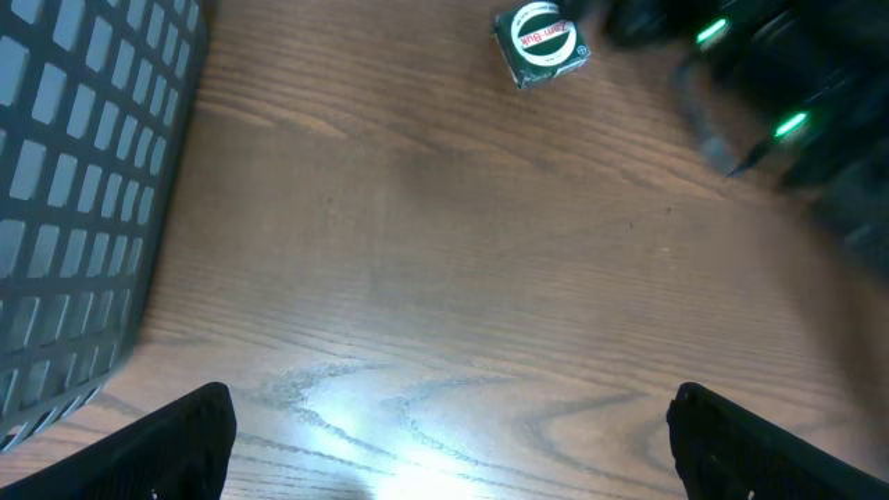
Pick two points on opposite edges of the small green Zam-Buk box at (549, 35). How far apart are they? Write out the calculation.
Real size ≈ 6.4 cm
Edges: (504, 56), (574, 25)
Size in the image = √((574 - 504)² + (56 - 25)²) = 77 px
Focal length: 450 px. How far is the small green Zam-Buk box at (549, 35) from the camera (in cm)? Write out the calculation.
Depth = focal length × real size / size in the image = 450 × 6.4 / 77 = 37.4 cm
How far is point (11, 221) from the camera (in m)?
0.197
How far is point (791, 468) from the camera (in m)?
0.062
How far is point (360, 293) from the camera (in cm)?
37.7
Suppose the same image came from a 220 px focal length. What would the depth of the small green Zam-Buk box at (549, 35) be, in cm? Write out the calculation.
Depth = focal length × real size / size in the image = 220 × 6.4 / 77 = 18.3 cm
